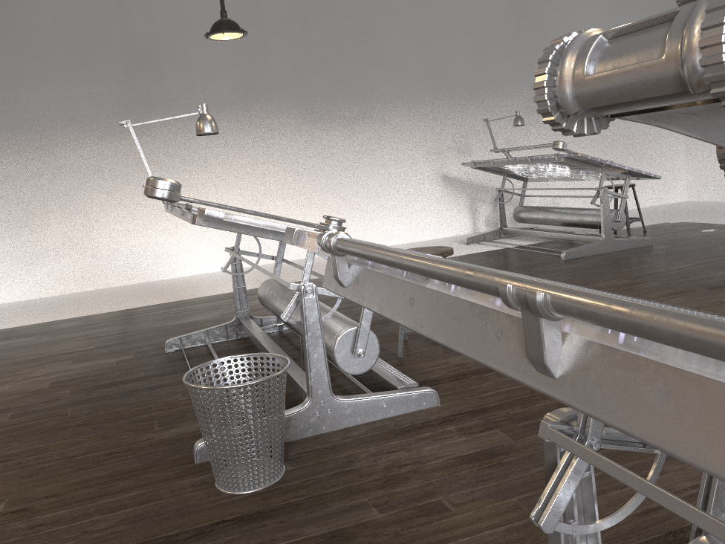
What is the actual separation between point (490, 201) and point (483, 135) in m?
0.85

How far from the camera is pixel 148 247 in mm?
7061

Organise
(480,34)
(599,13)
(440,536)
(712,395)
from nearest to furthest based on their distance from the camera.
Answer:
(712,395)
(440,536)
(480,34)
(599,13)

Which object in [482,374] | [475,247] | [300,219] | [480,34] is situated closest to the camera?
[482,374]

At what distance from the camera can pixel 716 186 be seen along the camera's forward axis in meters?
9.04

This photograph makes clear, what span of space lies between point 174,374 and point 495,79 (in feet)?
20.4

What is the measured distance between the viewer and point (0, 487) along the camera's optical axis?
2.36m

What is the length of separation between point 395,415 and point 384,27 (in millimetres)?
6117

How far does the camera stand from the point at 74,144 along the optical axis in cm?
669

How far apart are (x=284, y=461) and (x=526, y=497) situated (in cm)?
85

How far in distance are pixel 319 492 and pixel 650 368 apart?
1.90 m

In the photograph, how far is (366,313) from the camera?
8.57 ft

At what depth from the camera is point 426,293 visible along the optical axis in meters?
0.56

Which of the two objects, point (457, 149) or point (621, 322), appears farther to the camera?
point (457, 149)

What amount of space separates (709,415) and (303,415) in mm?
2301

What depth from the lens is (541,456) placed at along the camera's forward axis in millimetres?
2179

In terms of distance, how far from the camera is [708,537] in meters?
1.06

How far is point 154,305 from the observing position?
18.4ft

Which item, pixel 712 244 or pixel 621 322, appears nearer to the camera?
pixel 621 322

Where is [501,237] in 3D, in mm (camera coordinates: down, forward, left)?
(-397, 7522, -1591)

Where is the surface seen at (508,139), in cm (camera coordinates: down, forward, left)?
(-171, 842, -188)

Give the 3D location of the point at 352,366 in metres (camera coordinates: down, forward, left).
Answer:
(0.37, 2.66, 0.04)
